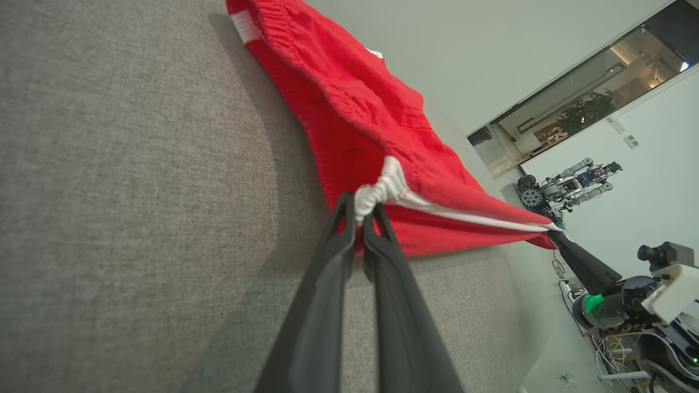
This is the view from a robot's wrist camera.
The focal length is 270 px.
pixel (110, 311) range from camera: 0.076 meters
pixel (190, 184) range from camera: 0.108 meters
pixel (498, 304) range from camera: 0.280 meters
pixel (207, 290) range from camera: 0.097 meters
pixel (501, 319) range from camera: 0.272 meters
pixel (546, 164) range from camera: 3.264 meters
